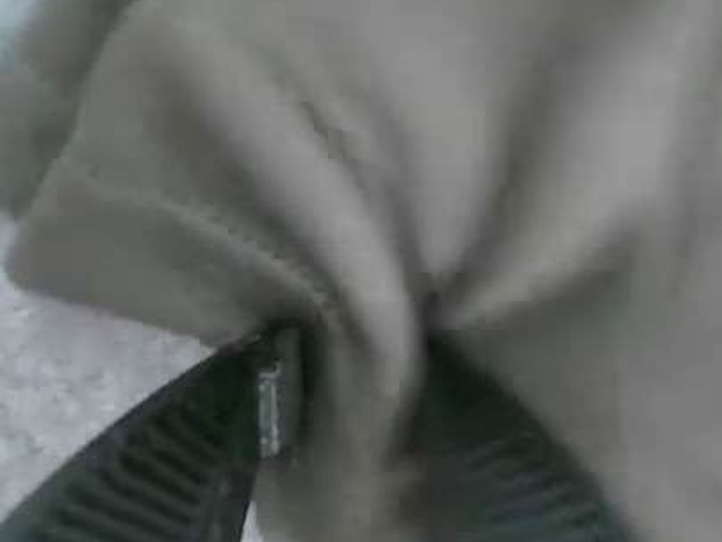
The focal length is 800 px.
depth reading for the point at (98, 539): 8.7 cm
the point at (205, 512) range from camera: 9.2 cm
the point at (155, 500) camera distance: 9.2 cm
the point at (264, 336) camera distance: 12.4 cm
